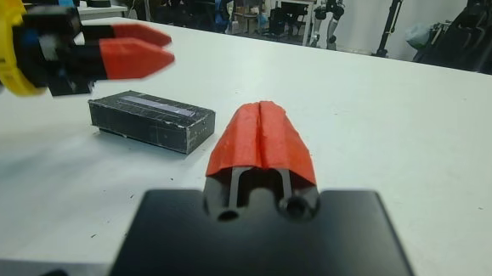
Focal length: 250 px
What distance is the lid near (151,121) from the camera at?
a: 157 mm b: 72 mm c: 232 mm d: 106 mm
Answer: c
The lid near (151,121) length?
a: 121 mm b: 251 mm c: 521 mm
Answer: a
